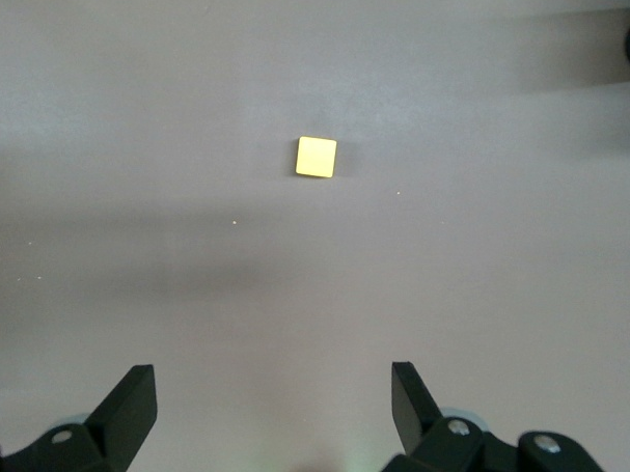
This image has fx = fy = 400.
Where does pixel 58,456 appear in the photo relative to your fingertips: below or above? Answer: Below.
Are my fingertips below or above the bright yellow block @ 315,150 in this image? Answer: Below.
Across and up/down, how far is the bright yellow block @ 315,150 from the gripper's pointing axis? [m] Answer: 0.034m right; 0.114m up.
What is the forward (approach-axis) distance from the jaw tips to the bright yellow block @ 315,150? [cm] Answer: Approximately 39.1cm.
